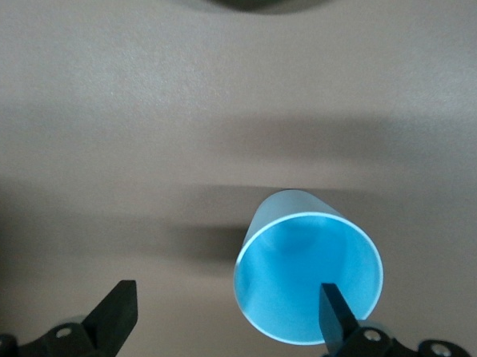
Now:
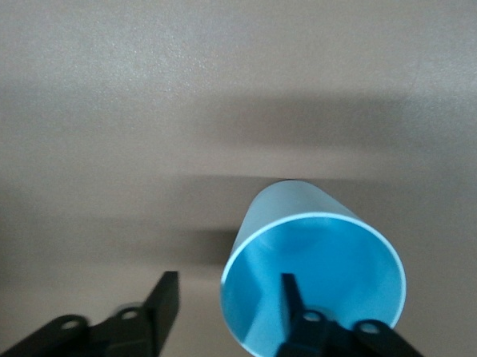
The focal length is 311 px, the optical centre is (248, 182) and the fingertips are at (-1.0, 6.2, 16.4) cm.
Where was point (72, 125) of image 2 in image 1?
[106, 142]
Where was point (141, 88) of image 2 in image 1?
[165, 111]
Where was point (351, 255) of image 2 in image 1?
[341, 252]
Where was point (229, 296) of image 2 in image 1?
[239, 280]
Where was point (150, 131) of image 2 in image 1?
[171, 147]
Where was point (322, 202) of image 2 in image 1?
[317, 206]
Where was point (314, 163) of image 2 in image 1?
[311, 175]
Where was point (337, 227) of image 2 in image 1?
[329, 225]
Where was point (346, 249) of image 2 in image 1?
[338, 248]
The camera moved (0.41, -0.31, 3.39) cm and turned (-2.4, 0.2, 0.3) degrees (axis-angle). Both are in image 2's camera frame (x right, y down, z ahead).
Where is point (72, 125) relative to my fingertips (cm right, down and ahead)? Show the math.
Same point in image 1: (106, 142)
Lens distortion: small
Corrected for the turn = (106, 142) rotated by (2.4, -0.2, -0.3) degrees = (104, 129)
Shift in x = 104 - 72 = 32 px
Pixels from centre = 104 - 248 = -144 px
Depth = (focal length * move right - pixels from centre * move ahead) / shift = (311 * 0.41 - (-144) * 3.39) / 32 = (127.51 - (-488.16)) / 32 = 615.67 / 32 = 19.2 cm
Right of the camera = (x - centre x) * depth / focal length = (72 - 248) * 19.2 / 311 = -10.9 cm
Down from the camera = (y - centre y) * depth / focal length = (125 - 182) * 19.2 / 311 = -3.5 cm
From the fingertips = (right, down, depth) - fingertips = (-10.9, -3.5, 19.2) - (-1.0, 6.2, 16.4) = (-9.9, -9.7, 2.8) cm
Would the fingertips close on that exact spot? no
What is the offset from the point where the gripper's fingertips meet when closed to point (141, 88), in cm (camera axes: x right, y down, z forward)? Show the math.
Same point in image 1: (165, 111)
Lens distortion: small
Corrected for the turn = (165, 111) rotated by (2.4, -0.2, -0.3) degrees = (163, 98)
Shift in x = 163 - 141 = 22 px
Pixels from centre = 163 - 248 = -85 px
Depth = (focal length * move right - pixels from centre * move ahead) / shift = (311 * 0.41 - (-85) * 3.39) / 22 = (127.51 - (-288.15)) / 22 = 415.66 / 22 = 18.9 cm
Right of the camera = (x - centre x) * depth / focal length = (141 - 248) * 18.9 / 311 = -6.5 cm
Down from the camera = (y - centre y) * depth / focal length = (88 - 182) * 18.9 / 311 = -5.7 cm
From the fingertips = (right, down, depth) - fingertips = (-6.5, -5.7, 18.9) - (-1.0, 6.2, 16.4) = (-5.5, -11.9, 2.5) cm
Would the fingertips close on that exact spot? no
